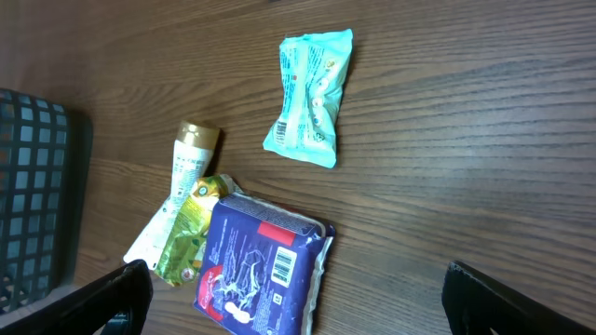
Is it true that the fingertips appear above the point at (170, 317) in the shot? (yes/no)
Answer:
yes
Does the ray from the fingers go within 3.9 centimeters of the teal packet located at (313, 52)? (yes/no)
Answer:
no
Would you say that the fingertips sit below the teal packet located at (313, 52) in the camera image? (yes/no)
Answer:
yes
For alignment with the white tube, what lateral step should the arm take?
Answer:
left 11.8 centimeters
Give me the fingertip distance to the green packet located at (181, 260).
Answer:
28.9 centimeters
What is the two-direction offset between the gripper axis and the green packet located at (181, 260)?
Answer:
left 13.1 centimeters, down 16.9 centimeters
